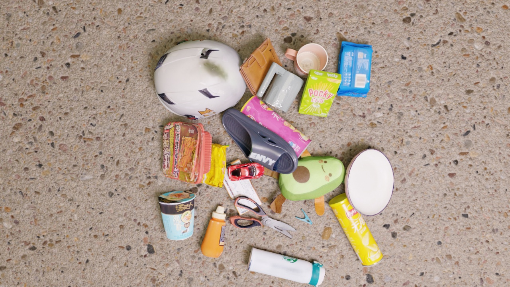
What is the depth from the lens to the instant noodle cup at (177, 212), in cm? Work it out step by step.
Edges: (177, 191), (177, 240)
Real size across the line of sight ≈ 14.4 cm
Size in the image = 240 − 191 = 49 px
Focal length ≈ 370 px
Depth = focal length × real size / size in the image = 370 × 14.4 / 49 = 108.7 cm
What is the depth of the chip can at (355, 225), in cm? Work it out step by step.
Edges: (337, 195), (374, 264)
Real size across the line of sight ≈ 23.1 cm
Size in the image = √((374 − 337)² + (264 − 195)²) = 78 px
Depth = focal length × real size / size in the image = 370 × 23.1 / 78 = 109.6 cm
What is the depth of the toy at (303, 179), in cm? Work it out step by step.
Edges: (275, 176), (344, 176)
Real size across the line of sight ≈ 20.0 cm
Size in the image = 344 − 275 = 69 px
Depth = focal length × real size / size in the image = 370 × 20.0 / 69 = 107.2 cm
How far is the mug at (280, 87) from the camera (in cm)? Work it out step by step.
Edges: (288, 70), (268, 104)
Real size across the line of sight ≈ 11.0 cm
Size in the image = √((288 − 268)² + (104 − 70)²) = 39 px
Depth = focal length × real size / size in the image = 370 × 11.0 / 39 = 104.4 cm
